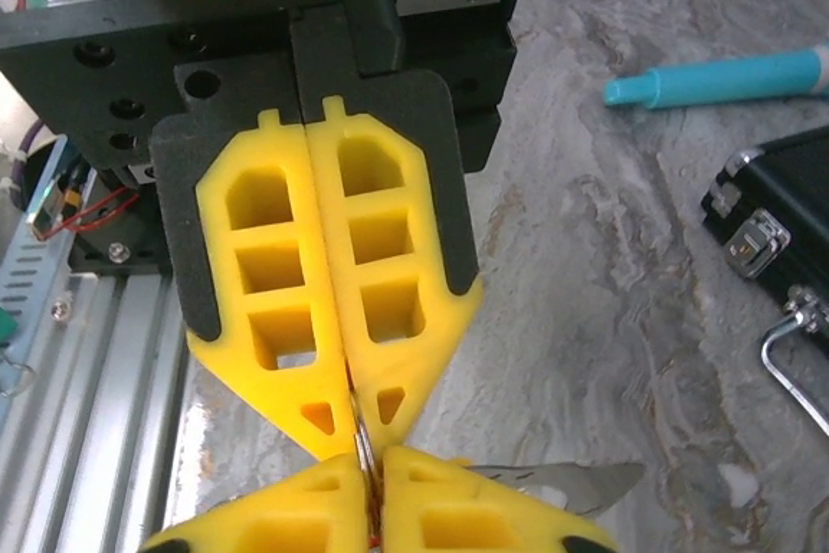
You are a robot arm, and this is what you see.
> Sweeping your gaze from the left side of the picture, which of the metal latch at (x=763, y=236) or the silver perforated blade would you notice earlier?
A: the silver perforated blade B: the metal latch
A
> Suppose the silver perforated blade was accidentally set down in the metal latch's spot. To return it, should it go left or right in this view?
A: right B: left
B
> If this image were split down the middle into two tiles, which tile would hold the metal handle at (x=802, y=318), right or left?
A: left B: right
B
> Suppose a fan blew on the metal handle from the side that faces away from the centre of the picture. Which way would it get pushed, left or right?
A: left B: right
A
